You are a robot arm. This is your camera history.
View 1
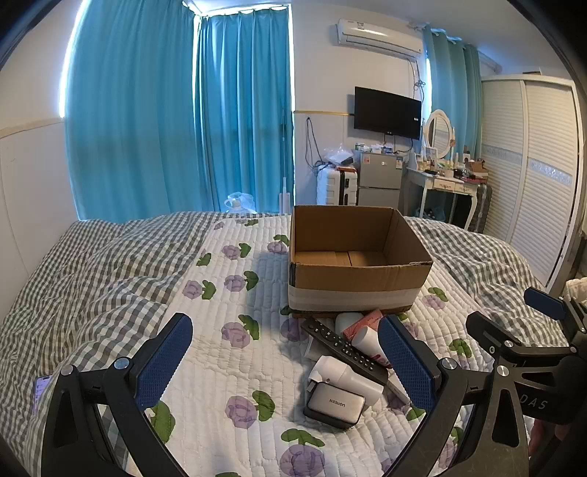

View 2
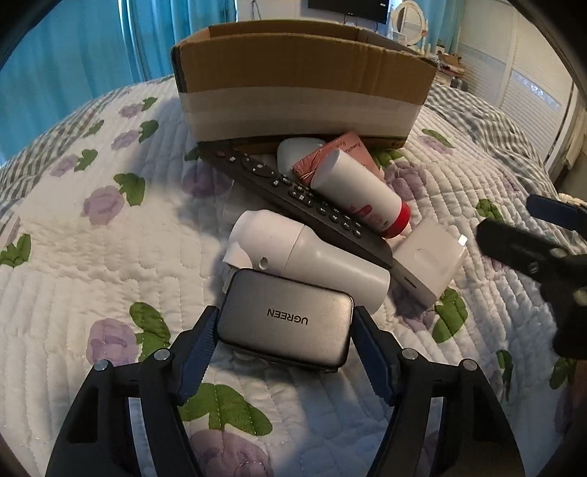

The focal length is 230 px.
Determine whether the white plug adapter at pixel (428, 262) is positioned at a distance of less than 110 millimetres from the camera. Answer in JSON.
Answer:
{"answer": false}
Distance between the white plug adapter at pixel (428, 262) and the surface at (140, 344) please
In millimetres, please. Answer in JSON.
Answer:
{"answer_mm": 201}
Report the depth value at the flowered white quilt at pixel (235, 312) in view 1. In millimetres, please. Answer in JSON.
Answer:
{"answer_mm": 345}
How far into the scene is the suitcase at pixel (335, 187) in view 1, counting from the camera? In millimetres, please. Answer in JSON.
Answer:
{"answer_mm": 1755}
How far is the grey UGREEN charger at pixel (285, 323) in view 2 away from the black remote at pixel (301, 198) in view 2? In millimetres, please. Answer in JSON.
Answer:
{"answer_mm": 79}
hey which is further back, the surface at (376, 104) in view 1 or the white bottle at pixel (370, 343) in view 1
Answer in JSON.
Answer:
{"answer": "surface at (376, 104) in view 1"}
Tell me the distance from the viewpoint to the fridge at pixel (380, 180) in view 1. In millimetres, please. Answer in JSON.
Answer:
{"answer_mm": 1748}
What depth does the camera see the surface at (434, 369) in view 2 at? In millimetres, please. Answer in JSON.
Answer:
{"answer_mm": 65}
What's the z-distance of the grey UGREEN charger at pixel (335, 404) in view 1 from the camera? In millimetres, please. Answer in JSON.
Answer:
{"answer_mm": 217}
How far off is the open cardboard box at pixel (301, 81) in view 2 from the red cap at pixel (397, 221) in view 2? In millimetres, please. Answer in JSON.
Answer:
{"answer_mm": 127}
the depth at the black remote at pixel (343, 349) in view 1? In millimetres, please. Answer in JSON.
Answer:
{"answer_mm": 282}
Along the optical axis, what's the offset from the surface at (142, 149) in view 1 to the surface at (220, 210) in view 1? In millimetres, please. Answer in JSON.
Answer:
{"answer_mm": 1244}
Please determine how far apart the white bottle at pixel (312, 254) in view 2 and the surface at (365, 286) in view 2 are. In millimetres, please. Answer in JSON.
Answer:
{"answer_mm": 37}
